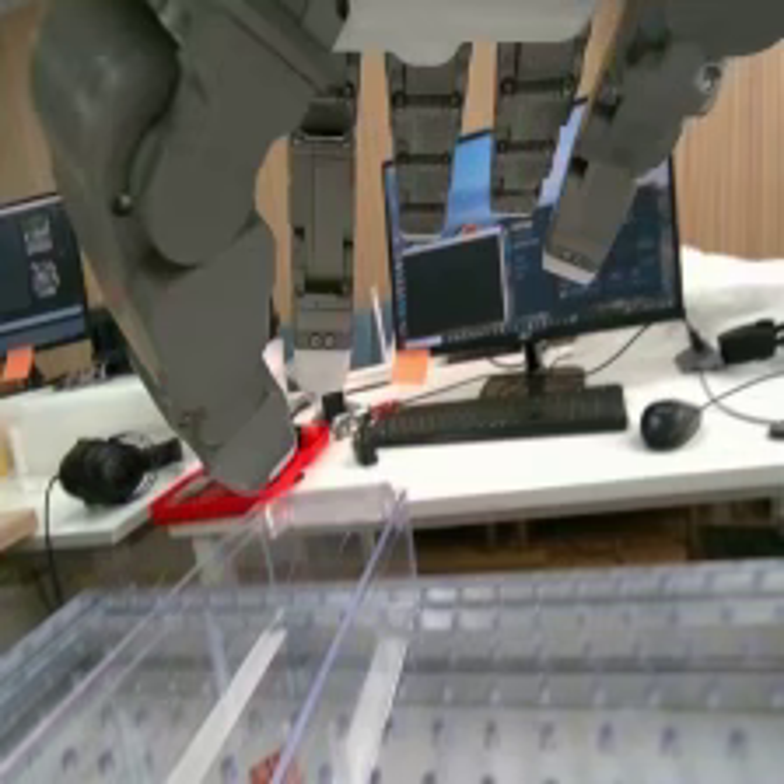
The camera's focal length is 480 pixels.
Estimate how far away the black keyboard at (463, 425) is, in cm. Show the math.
Physical size ≈ 43.0 cm
Endpoints: (353, 440), (624, 404)
Apparent size = √((624 - 353)² + (440 - 404)²) = 273 px
Depth = focal length · physical size / apparent size = 480 · 43.0 / 273 = 75.6 cm
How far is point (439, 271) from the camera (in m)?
0.998
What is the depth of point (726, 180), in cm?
206.4
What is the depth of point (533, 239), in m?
0.922
